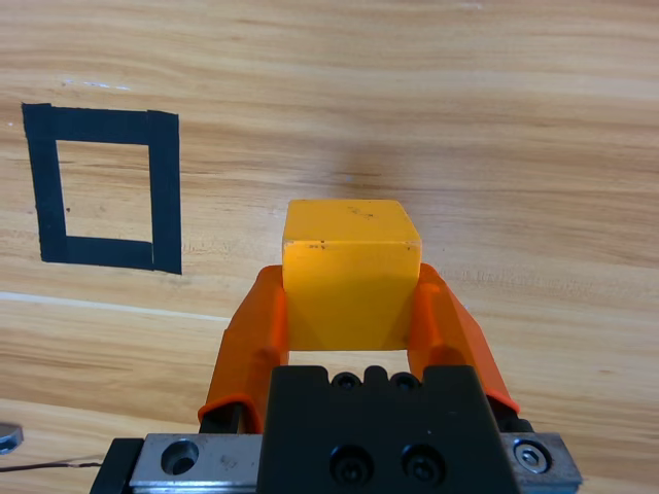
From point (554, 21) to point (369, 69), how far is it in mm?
99

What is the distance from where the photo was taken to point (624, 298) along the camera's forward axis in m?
0.245

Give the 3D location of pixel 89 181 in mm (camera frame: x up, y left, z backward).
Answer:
(48, 156, -259)

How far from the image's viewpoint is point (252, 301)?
11.9 centimetres

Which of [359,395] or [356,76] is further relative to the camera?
[356,76]

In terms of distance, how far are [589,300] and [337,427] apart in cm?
23.9

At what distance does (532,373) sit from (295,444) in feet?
0.808

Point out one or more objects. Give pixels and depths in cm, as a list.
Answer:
- yellow cube (350, 272): 12.3 cm

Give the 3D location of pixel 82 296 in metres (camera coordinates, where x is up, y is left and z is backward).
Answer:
(-0.029, 0.174, -0.283)

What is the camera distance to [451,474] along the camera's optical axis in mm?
62

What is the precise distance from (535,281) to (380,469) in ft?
0.725

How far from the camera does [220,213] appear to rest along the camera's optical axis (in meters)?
0.256

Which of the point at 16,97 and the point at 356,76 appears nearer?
the point at 356,76

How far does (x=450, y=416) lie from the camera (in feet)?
0.235

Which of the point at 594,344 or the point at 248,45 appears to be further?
the point at 594,344

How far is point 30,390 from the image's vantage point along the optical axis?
310mm

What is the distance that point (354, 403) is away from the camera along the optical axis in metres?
0.074

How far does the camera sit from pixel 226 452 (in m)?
0.076
